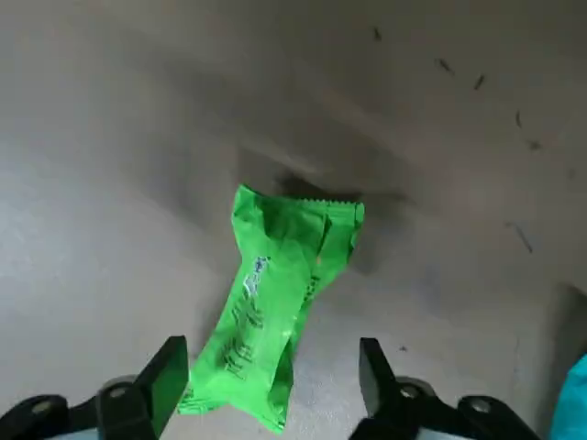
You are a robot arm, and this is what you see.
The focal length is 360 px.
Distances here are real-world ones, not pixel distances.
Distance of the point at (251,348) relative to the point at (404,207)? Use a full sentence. Going straight from the point at (404,207) to the point at (251,348) covers 10.1 centimetres.
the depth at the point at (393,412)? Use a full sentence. From where the picture was taken, the point at (393,412) is about 9.1 centimetres away.
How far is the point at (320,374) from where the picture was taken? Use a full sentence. Seen from the camera, the point at (320,374) lies at a depth of 19.5 centimetres.
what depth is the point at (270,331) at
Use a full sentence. The point at (270,331) sits 14.3 centimetres from the camera.
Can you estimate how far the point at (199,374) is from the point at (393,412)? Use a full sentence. The point at (393,412) and the point at (199,374) are 10.5 centimetres apart.
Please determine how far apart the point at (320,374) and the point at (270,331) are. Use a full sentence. The point at (270,331) lies at a distance from the point at (320,374) of about 7.0 centimetres.
